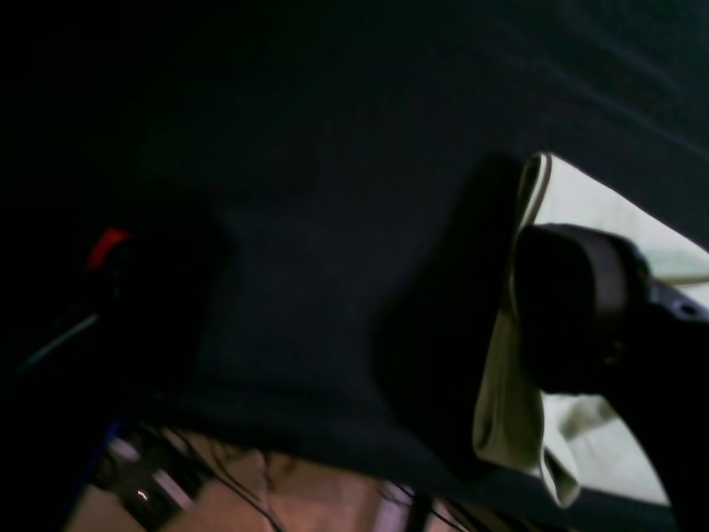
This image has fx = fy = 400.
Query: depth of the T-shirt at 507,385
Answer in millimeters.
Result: 173
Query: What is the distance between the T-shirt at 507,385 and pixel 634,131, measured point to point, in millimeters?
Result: 183
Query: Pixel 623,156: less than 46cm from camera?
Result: yes
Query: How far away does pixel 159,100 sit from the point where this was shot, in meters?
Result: 0.178
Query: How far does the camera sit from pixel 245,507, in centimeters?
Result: 15.9
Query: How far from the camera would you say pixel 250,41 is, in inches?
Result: 7.6
